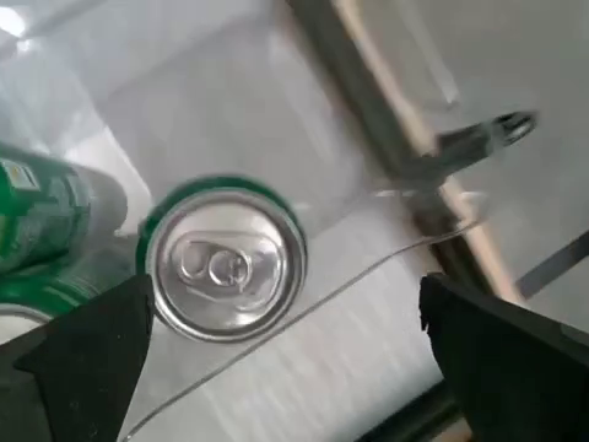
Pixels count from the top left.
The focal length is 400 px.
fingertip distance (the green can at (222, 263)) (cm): 3.6
